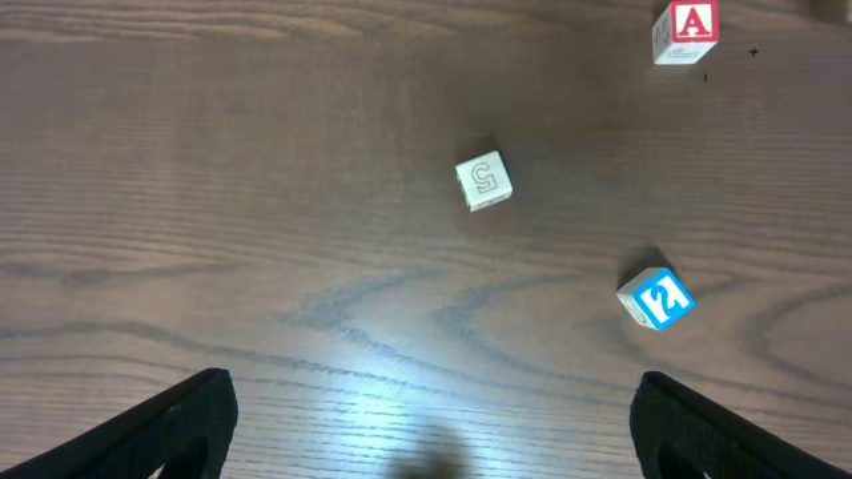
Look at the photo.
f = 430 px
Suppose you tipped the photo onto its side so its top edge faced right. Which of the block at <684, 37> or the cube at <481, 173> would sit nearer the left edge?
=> the cube
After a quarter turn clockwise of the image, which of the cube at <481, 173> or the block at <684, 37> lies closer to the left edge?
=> the cube
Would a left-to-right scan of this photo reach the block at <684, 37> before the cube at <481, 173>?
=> no
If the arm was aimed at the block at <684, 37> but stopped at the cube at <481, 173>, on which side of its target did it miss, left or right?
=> left
